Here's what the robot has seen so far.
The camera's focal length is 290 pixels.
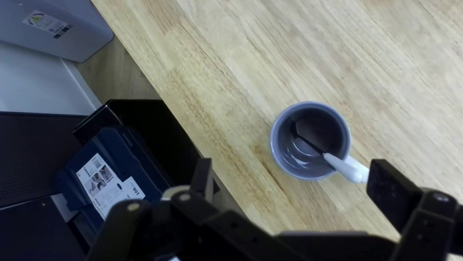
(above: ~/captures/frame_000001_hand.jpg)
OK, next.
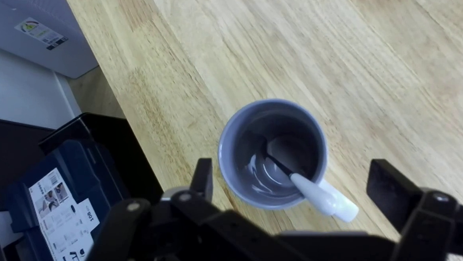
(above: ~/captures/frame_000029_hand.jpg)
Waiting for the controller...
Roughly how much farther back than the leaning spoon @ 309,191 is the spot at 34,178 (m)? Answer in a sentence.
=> Taking the leaning spoon @ 309,191 as the reference, the spot at 34,178 is farther away by 0.513 m.
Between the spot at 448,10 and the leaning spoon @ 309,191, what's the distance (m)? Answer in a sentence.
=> The spot at 448,10 and the leaning spoon @ 309,191 sit about 0.277 m from each other.
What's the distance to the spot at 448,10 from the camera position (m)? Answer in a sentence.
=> The picture puts the spot at 448,10 at a depth of 0.315 m.
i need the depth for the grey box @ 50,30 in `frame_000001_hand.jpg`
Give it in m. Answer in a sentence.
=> The range from the camera to the grey box @ 50,30 in `frame_000001_hand.jpg` is 1.114 m.
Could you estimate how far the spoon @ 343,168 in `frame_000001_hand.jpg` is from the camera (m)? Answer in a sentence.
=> From where the picture was taken, the spoon @ 343,168 in `frame_000001_hand.jpg` is about 0.278 m away.
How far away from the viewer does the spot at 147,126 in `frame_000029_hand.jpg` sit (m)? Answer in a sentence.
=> The distance from the camera to the spot at 147,126 in `frame_000029_hand.jpg` is 0.402 m.
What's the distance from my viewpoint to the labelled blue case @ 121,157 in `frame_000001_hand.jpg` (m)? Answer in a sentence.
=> The distance from the camera to the labelled blue case @ 121,157 in `frame_000001_hand.jpg` is 0.772 m.
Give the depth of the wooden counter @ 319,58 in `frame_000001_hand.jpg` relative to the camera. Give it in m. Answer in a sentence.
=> The camera's distance to the wooden counter @ 319,58 in `frame_000001_hand.jpg` comes out to 0.424 m.
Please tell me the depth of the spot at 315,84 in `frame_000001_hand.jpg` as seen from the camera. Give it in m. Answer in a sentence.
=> The estimated depth of the spot at 315,84 in `frame_000001_hand.jpg` from the camera is 0.426 m.
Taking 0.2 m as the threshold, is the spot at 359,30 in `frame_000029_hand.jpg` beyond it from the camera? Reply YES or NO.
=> YES
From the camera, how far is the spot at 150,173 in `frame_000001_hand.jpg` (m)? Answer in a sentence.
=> The spot at 150,173 in `frame_000001_hand.jpg` lies at roughly 0.767 m from the camera.
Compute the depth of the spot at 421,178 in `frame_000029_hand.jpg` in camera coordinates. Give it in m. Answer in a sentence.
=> The range from the camera to the spot at 421,178 in `frame_000029_hand.jpg` is 0.297 m.
